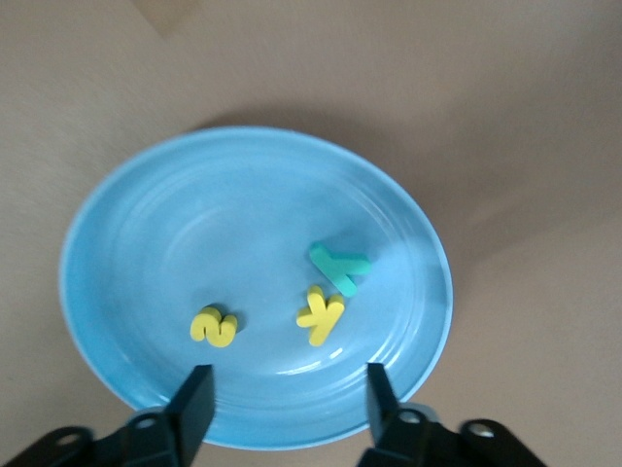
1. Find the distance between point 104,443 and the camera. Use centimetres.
11.0 cm
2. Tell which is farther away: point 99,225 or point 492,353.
point 492,353
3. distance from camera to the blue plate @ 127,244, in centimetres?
19.0 cm
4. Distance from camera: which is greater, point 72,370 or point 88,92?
point 72,370
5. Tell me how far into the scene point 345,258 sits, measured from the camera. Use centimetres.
19.3 cm
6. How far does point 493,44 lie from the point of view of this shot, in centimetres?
16.2 cm
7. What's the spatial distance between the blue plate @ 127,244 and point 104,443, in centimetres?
10.4 cm
